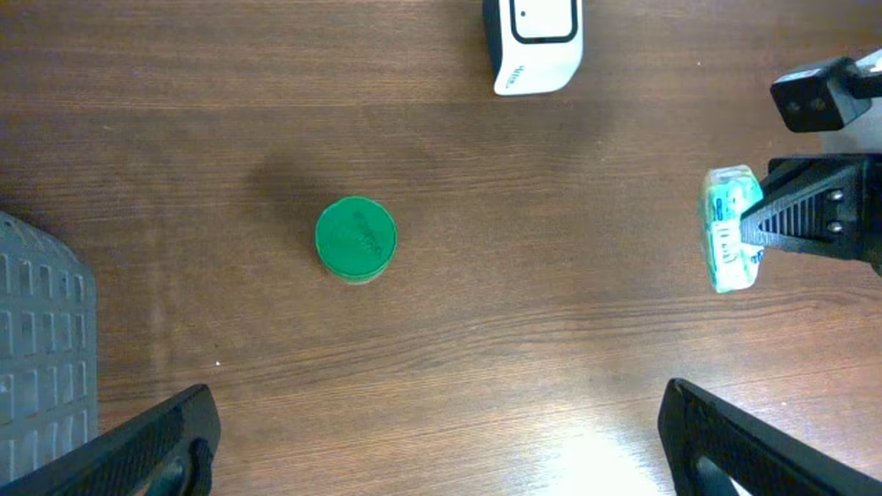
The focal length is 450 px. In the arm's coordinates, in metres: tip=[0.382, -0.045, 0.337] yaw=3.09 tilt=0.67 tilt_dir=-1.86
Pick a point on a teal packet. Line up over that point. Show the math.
Teal packet: pixel (731, 188)
Spot straight below the gripper: (372, 351)
Offset right in the image: about 0.227 m
Offset up in the image: about 0.116 m
Image right, in the arm's axes = (cos(yaw), sin(yaw)) = (cos(3.09), sin(3.09)) = (-0.999, 0.052)
Image up, in the arm's axes = (-sin(yaw), cos(yaw)) = (-0.052, -0.999)
Move = offset right * image right + offset up * image up = 0.227 * (-0.999, 0.052) + 0.116 * (-0.052, -0.999) = (-0.233, -0.104) m
New position = tip + move = (0.382, -0.045) + (-0.233, -0.104) = (0.149, -0.149) m
Distance to move = sqrt((-0.233)^2 + (-0.104)^2) = 0.255 m
Lined up before the move (within 0.02 m)? 0.255 >= 0.02, so no
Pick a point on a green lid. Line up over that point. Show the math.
Green lid: pixel (356, 234)
Spot straight below the gripper: (372, 351)
Offset right in the image: about -0.021 m
Offset up in the image: about 0.095 m
Image right, in the arm's axes = (cos(yaw), sin(yaw)) = (cos(3.09), sin(3.09)) = (-0.999, 0.052)
Image up, in the arm's axes = (-sin(yaw), cos(yaw)) = (-0.052, -0.999)
Move = offset right * image right + offset up * image up = -0.021 * (-0.999, 0.052) + 0.095 * (-0.052, -0.999) = (0.016, -0.096) m
New position = tip + move = (0.382, -0.045) + (0.016, -0.096) = (0.398, -0.141) m
Distance to move = sqrt(0.016^2 + (-0.096)^2) = 0.097 m
Lined up before the move (within 0.02 m)? 0.097 >= 0.02, so no
